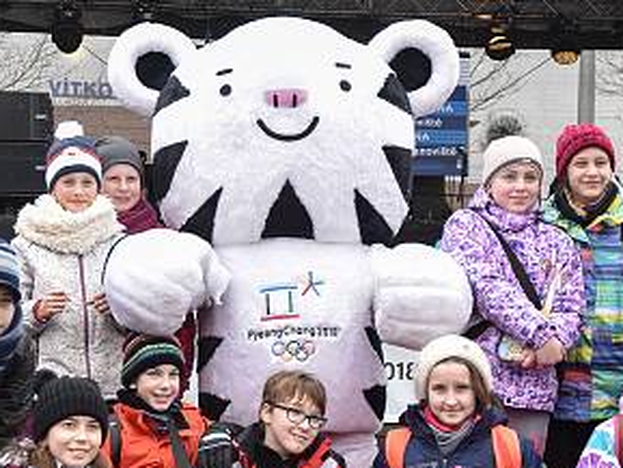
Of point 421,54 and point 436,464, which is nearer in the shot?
point 436,464

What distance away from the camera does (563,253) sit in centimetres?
436

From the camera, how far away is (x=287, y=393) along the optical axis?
383 centimetres

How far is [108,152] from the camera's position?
204 inches

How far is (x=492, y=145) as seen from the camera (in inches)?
182

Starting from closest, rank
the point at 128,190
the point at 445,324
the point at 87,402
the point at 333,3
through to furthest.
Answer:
the point at 87,402
the point at 445,324
the point at 128,190
the point at 333,3

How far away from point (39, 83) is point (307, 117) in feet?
71.0

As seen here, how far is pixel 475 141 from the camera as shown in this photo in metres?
26.6

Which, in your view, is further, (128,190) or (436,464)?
(128,190)

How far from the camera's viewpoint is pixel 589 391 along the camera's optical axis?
438 cm

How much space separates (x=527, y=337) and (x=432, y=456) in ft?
1.93

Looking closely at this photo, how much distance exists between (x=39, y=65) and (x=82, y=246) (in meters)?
20.6

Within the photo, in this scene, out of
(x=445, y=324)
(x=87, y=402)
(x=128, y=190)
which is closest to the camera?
(x=87, y=402)

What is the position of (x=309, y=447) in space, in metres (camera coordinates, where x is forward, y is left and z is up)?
(3.89, 0.01, -0.68)

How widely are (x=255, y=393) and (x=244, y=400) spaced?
0.04 meters

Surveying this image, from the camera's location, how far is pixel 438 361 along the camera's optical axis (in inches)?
155

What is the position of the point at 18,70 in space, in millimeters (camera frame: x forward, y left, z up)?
(23345, 5565, 3094)

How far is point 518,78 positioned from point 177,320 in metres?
22.4

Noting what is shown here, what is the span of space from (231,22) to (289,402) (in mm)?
11240

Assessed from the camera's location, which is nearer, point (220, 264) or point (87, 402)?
point (87, 402)

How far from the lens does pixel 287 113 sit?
4353 millimetres

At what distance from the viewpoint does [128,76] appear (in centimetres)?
483

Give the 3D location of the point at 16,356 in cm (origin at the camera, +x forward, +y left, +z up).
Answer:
(381, 93, -39)
